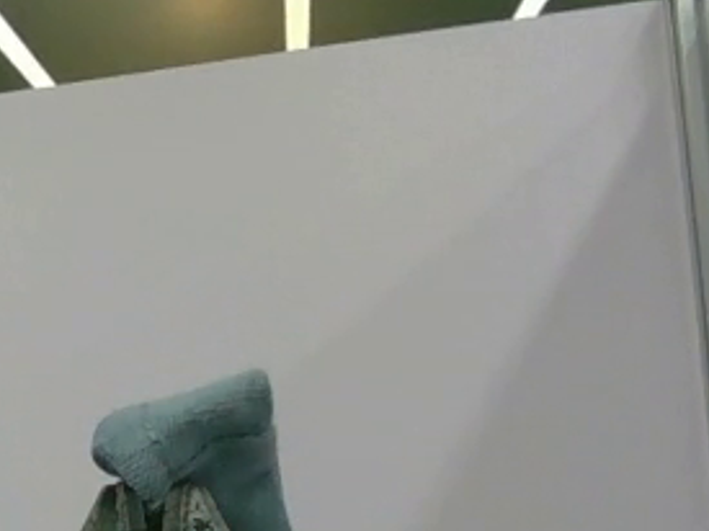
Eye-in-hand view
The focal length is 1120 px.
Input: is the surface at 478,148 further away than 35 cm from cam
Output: yes
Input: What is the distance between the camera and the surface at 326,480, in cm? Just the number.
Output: 82
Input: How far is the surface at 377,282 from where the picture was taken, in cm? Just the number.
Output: 83
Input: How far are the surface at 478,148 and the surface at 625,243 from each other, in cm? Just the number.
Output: 12
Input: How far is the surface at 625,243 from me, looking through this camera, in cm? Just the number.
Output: 84
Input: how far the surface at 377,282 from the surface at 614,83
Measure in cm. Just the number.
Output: 22
